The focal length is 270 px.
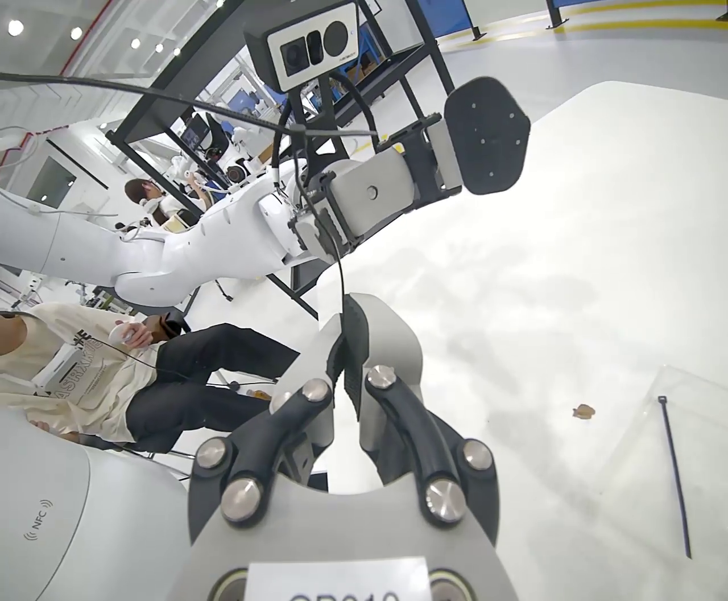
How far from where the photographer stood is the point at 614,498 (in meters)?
0.16

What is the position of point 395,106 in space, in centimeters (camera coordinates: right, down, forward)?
(50.6, -198.5, 271.2)

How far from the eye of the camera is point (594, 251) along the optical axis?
25.5 centimetres

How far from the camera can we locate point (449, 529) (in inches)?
2.29

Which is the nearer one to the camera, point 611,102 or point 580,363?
point 580,363

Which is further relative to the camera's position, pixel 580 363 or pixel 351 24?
pixel 580 363

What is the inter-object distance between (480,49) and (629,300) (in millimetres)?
3649

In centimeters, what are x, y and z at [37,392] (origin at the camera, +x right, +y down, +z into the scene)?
(-79.9, 23.6, 68.3)

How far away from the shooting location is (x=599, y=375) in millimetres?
200

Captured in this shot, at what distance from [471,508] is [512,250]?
324 millimetres

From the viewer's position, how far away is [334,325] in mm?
122

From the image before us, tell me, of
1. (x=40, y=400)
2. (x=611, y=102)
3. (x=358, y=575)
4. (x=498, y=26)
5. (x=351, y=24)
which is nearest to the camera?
(x=358, y=575)

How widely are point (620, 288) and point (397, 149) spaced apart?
0.23 metres

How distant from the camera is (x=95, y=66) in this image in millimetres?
2803

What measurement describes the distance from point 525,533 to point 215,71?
42.44 inches

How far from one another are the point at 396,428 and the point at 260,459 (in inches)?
1.45

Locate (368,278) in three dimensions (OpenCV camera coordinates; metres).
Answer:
(0.034, -0.034, 0.454)

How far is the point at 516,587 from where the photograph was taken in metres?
0.16

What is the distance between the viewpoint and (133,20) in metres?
2.58

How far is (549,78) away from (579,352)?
2.29 metres

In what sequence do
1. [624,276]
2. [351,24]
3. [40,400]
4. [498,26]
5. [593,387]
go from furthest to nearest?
[498,26], [40,400], [624,276], [593,387], [351,24]

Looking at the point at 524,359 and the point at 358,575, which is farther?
the point at 524,359

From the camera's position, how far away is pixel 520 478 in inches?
7.72
